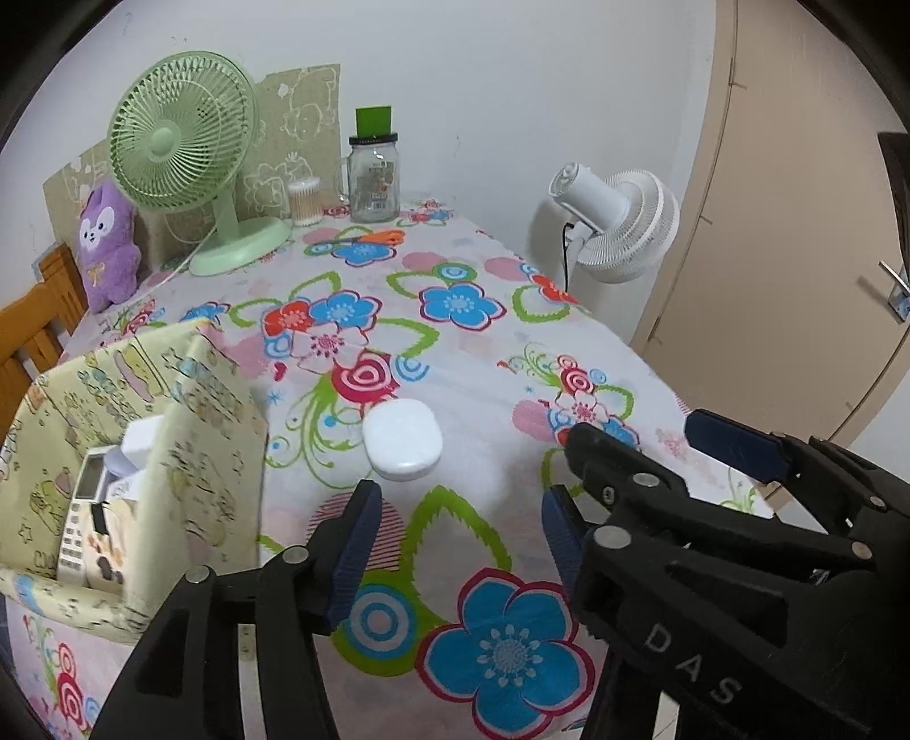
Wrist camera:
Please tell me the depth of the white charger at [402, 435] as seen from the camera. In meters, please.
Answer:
That's 0.203 m.
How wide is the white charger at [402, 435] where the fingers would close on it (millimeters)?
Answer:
46 mm or so.
